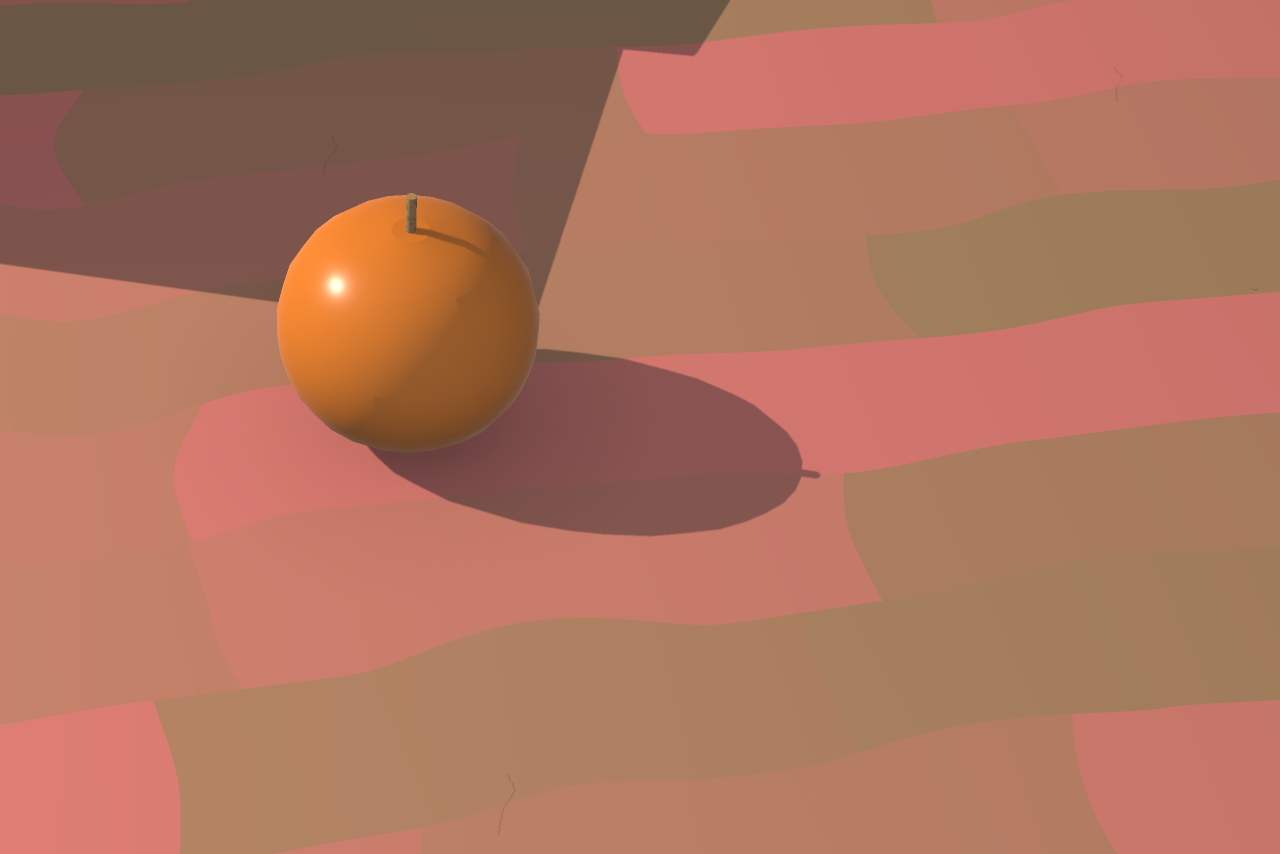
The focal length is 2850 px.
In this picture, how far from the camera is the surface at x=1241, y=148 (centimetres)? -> 82.5
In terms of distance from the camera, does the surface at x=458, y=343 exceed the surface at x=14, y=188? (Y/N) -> N
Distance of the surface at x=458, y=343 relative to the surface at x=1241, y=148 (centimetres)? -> 27.4
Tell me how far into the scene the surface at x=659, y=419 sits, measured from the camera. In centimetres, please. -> 72.1
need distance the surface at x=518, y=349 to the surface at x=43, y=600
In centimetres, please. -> 12.6
